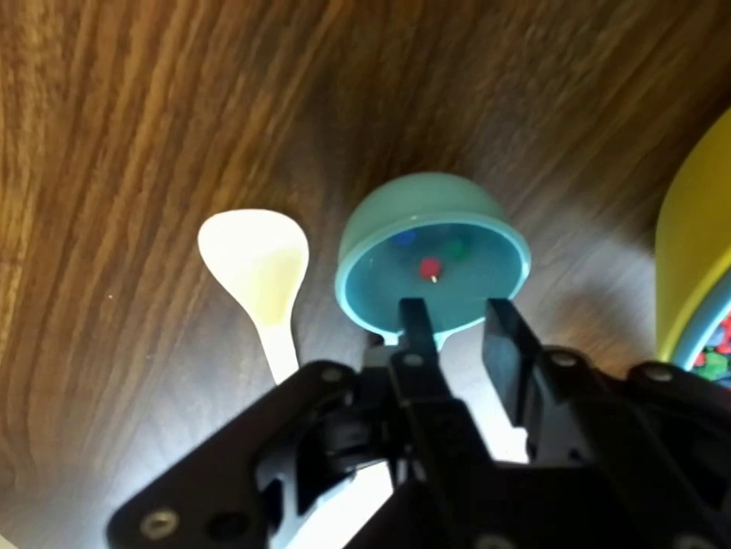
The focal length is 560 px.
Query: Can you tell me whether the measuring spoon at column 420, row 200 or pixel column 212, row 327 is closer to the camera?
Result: measuring spoon at column 420, row 200
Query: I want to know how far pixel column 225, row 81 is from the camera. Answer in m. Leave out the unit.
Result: 0.163
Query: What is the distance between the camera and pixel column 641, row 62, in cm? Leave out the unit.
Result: 17.2
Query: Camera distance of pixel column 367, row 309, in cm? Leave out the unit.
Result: 19.2
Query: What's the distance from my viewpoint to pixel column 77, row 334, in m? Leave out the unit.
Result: 0.227
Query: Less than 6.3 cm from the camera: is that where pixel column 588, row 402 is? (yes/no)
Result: No.
